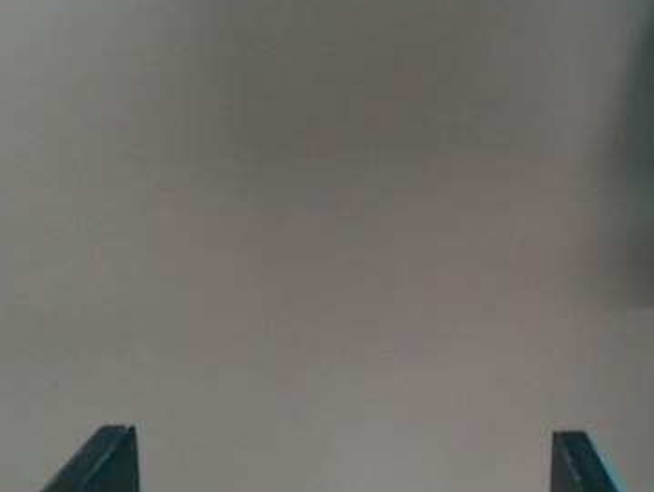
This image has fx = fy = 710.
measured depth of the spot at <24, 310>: 63.9 centimeters.
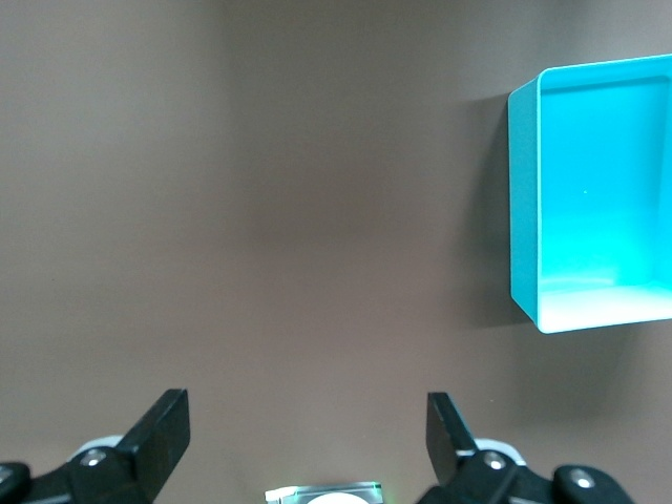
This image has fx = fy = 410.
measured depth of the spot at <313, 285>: 60.4 centimeters.
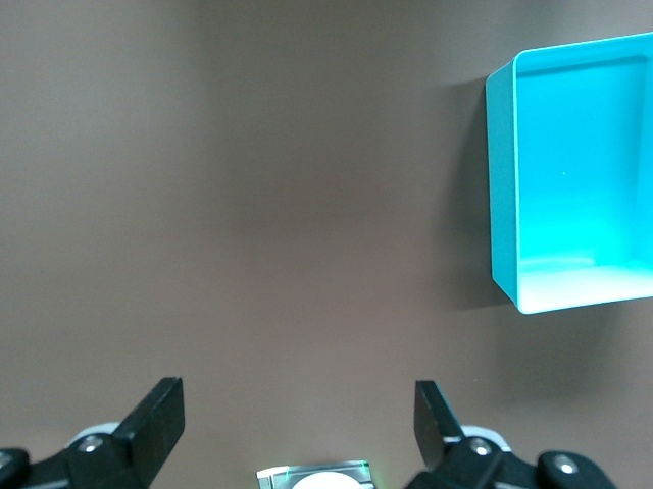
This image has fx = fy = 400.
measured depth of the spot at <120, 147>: 54.4 centimeters.
